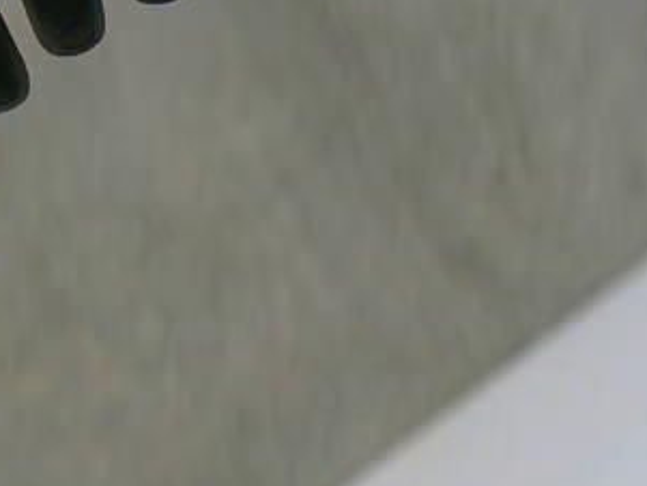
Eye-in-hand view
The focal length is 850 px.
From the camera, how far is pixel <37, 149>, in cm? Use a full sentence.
Pixel <37, 149> appears at a camera distance of 63.0cm.

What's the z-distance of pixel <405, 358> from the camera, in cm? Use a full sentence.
Pixel <405, 358> lies at roughly 72.4cm from the camera.

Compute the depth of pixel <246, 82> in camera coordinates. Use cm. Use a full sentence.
In camera coordinates, pixel <246, 82> has a depth of 67.3cm.

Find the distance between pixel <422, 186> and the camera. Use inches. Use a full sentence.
Pixel <422, 186> is at a depth of 28.3in.

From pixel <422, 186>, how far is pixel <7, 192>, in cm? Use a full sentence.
A straight line from pixel <422, 186> to pixel <7, 192> would be 33.1cm long.

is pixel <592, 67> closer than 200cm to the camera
yes

